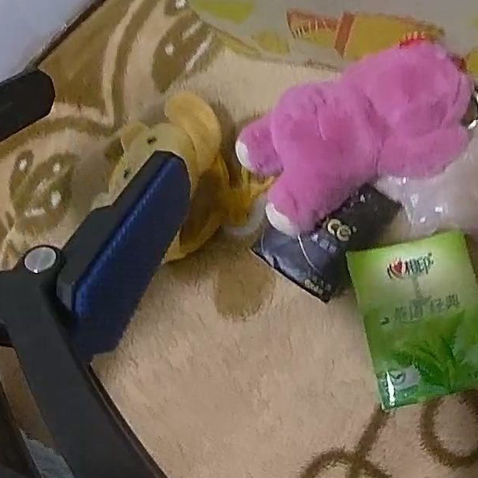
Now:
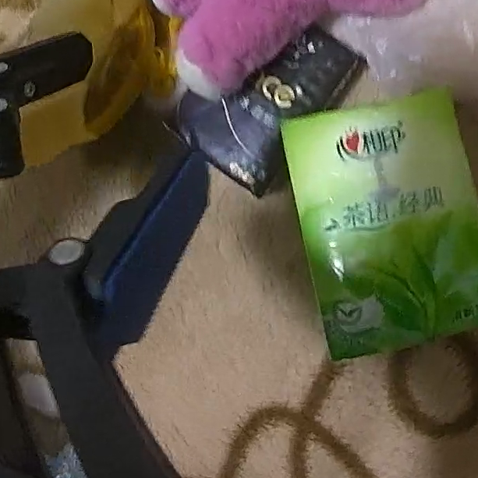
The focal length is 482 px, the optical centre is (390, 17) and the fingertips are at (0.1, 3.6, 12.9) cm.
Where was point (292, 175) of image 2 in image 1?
[356, 290]
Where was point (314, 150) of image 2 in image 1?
[371, 273]
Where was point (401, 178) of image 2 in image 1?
[431, 289]
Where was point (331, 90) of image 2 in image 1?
[377, 227]
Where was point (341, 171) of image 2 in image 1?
[390, 286]
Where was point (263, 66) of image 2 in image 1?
[330, 213]
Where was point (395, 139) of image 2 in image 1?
[426, 265]
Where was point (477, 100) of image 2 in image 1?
out of view
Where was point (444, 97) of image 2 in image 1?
[458, 235]
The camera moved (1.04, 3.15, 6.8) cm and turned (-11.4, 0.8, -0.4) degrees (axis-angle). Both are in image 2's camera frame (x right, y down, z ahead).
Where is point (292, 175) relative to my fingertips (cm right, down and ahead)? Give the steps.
Match in image 1: (356, 290)
Lens distortion: noticeable, but triangulation still works here
With the camera's turn undone = (356, 290) rotated by (11.4, -0.8, 0.4) degrees = (351, 175)
Disparity in x = 351 - 292 = 59 px
Pixels from centre = 351 - 390 = -39 px
Depth = (focal length × move right - pixels from centre × move ahead) / disparity = (482 × 1.04 - (-39) × 6.8) / 59 = (501.28 - (-265.2)) / 59 = 766.48 / 59 = 13.0 cm
Right of the camera ≈ -2.8 cm
Down from the camera ≈ 4.5 cm
From the fingertips = (right, down, depth) - fingertips = (-2.8, 4.5, 13.0) - (0.1, 3.6, 12.9) = (-2.9, 0.9, 0.1) cm
Would the fingertips close on that exact spot? maybe
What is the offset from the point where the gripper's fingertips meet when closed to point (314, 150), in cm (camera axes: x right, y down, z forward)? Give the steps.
Match in image 1: (371, 273)
Lens distortion: noticeable, but triangulation still works here
With the camera's turn undone = (371, 273) rotated by (11.4, -0.8, 0.4) degrees = (365, 160)
Disparity in x = 365 - 314 = 51 px
Pixels from centre = 365 - 390 = -25 px
Depth = (focal length × move right - pixels from centre × move ahead) / disparity = (482 × 1.04 - (-25) × 6.8) / 51 = (501.28 - (-170)) / 51 = 671.28 / 51 = 13.2 cm
Right of the camera ≈ -2.2 cm
Down from the camera ≈ 3.8 cm
From the fingertips = (right, down, depth) - fingertips = (-2.2, 3.8, 13.2) - (0.1, 3.6, 12.9) = (-2.3, 0.2, 0.3) cm
Would the fingertips close on that exact spot? maybe
